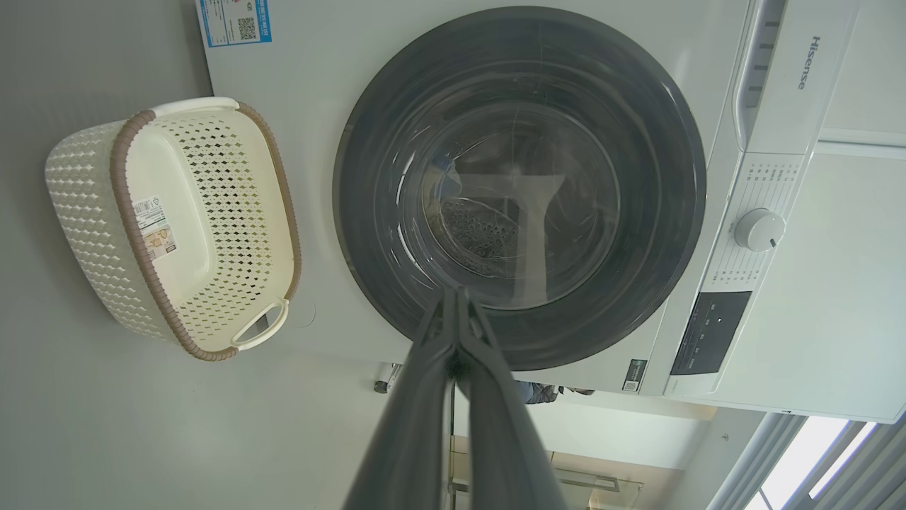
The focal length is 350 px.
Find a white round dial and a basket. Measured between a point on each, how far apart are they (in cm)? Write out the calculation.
White round dial: at (759, 229), depth: about 39.2 cm
Basket: at (77, 185), depth: about 28.2 cm
Offset across the image: about 68.0 cm
Depth offset = 39.2 - 28.2 = 11.0 cm
Distance = sqrt(offset across the image^2 + depth offset^2) = sqrt(68.0^2 + 11.0^2) = 68.9 cm
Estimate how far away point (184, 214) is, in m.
0.48
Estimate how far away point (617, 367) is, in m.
0.52
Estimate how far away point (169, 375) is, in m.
0.48
